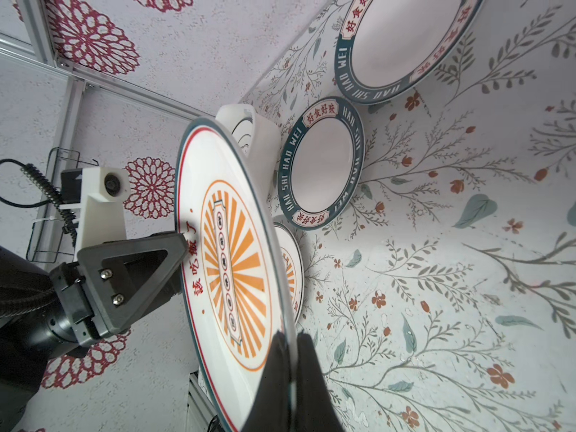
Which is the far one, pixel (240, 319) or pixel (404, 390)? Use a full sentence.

When pixel (240, 319) and pixel (404, 390) are compared by camera distance, the farther is pixel (404, 390).

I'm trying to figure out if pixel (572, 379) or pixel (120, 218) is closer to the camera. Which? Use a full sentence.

Between pixel (572, 379) and pixel (120, 218), the one closer to the camera is pixel (572, 379).

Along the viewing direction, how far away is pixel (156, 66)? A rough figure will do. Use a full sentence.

The z-distance from the camera to pixel (156, 66) is 60 cm.

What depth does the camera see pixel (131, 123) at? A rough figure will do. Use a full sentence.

Measured from the camera, pixel (131, 123) is 69 cm away.

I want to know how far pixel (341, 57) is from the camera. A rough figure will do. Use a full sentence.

As far as I can tell, pixel (341, 57) is 33 cm from the camera.

